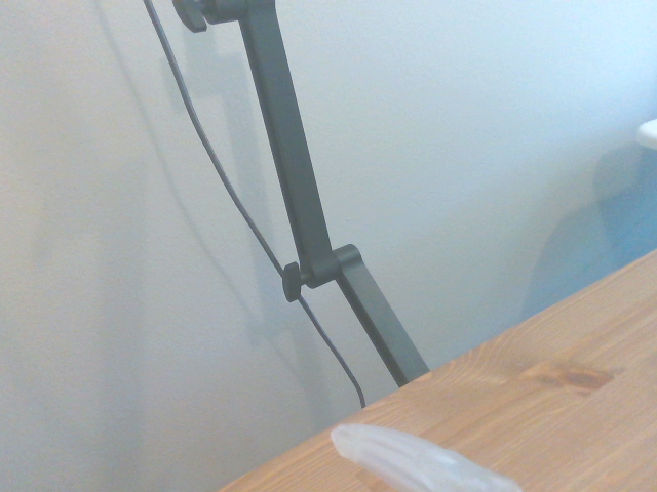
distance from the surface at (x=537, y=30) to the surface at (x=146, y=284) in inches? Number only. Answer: 25.2
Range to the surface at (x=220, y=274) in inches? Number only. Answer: 28.6
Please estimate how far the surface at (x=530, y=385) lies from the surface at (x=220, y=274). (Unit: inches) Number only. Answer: 15.2
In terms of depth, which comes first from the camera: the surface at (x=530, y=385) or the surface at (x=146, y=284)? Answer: surface at (x=530, y=385)
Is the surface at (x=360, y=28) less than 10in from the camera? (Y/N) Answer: N
